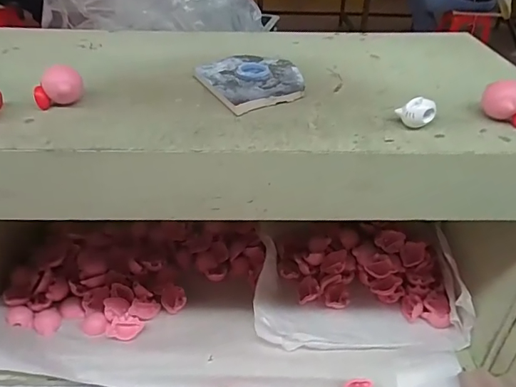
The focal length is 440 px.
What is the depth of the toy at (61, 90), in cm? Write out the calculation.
Edges: (33, 89), (83, 89)
True size ≈ 3.9 cm
Size in the image = 83 - 33 = 50 px
Distance = focal length * true size / size in the image = 440 * 3.9 / 50 = 34.3 cm
